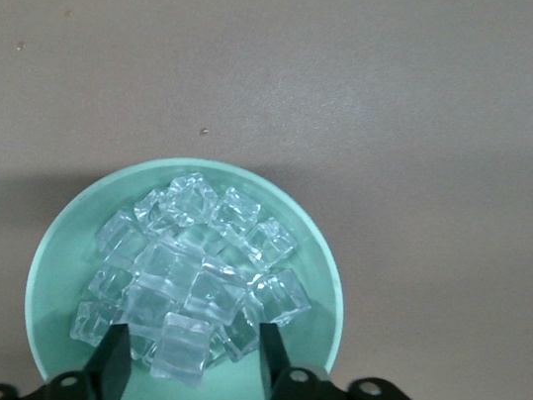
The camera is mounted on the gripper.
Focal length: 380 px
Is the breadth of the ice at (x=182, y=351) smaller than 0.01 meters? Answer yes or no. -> no
